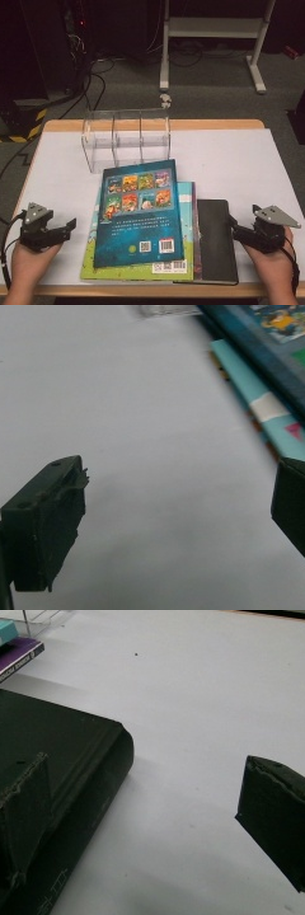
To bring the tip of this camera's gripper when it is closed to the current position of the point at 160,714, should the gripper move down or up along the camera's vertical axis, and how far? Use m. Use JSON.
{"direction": "up", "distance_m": 0.046}

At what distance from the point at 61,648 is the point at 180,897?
258 mm

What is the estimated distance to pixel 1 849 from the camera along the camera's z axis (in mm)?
62

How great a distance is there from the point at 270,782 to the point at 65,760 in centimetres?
8.7

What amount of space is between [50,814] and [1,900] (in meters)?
0.036

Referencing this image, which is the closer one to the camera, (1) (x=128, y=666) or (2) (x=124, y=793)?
(2) (x=124, y=793)

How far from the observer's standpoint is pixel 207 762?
189mm

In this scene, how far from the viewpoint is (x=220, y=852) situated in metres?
0.146

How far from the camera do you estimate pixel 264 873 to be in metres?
0.142

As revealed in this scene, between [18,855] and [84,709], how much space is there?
0.163m

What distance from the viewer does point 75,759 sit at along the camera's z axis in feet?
0.423

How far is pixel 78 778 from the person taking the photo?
0.398 ft

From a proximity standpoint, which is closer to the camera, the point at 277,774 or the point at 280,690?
the point at 277,774

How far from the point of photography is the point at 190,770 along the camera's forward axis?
182 millimetres

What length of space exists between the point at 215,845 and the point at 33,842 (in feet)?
0.331

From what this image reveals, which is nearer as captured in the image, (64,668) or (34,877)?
(34,877)

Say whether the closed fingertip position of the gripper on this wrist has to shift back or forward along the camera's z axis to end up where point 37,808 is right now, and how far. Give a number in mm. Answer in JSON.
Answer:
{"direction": "back", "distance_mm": 34}

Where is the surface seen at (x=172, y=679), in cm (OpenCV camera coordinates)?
(1.7, -7.5, 25.3)

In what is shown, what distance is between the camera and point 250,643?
0.315 meters

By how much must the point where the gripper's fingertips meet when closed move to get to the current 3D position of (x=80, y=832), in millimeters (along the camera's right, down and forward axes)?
(-28, 23, 8)

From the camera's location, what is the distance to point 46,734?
5.45 inches

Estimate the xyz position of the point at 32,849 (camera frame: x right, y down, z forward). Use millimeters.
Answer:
(-34, 25, 75)

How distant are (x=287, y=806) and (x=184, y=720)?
144 millimetres

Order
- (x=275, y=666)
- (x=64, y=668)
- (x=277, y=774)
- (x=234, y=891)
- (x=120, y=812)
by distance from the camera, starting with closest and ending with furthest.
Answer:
(x=277, y=774), (x=234, y=891), (x=120, y=812), (x=64, y=668), (x=275, y=666)

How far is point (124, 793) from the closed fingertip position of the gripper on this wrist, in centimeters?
5.5

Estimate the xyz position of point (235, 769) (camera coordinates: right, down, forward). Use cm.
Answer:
(5.3, 0.5, 18.6)

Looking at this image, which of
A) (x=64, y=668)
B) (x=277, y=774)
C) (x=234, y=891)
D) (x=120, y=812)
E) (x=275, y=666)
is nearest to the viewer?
(x=277, y=774)
